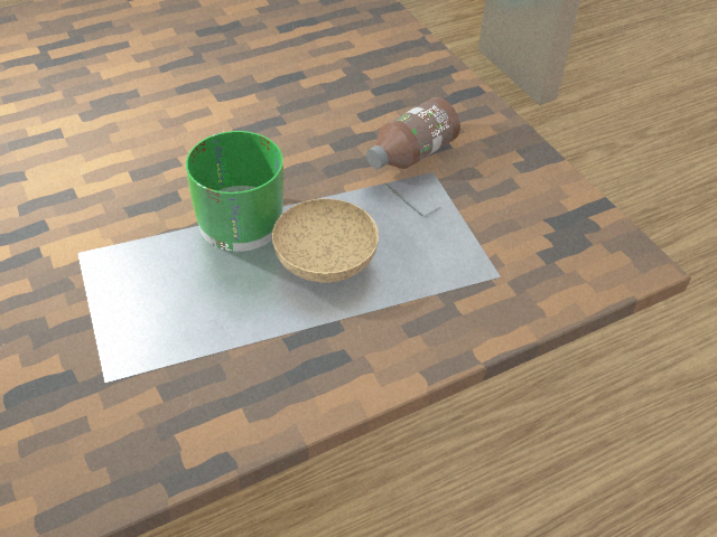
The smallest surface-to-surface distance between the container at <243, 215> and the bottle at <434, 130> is 138 mm.
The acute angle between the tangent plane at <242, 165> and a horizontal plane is 87 degrees.
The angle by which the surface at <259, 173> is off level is 86 degrees.
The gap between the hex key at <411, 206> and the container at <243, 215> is 151 mm.
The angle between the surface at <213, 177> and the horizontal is 86 degrees.
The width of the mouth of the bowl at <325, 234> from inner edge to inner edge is 129 mm.
